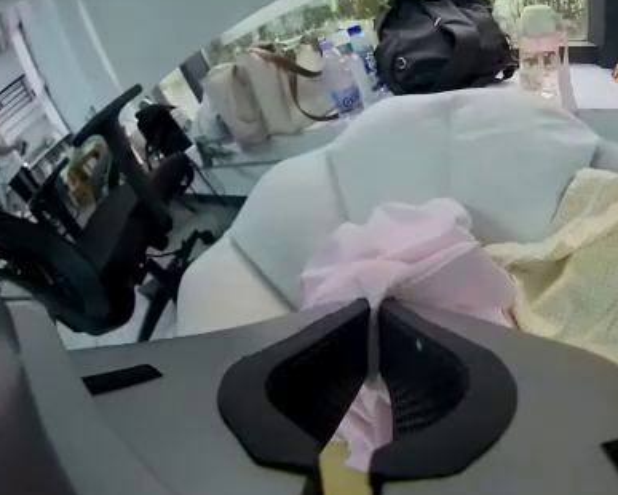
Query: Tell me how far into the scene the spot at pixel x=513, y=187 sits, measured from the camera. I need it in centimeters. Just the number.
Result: 24.4
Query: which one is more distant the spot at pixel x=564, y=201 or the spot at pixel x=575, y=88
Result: spot at pixel x=575, y=88
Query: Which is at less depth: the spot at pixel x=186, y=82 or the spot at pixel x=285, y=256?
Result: spot at pixel x=285, y=256
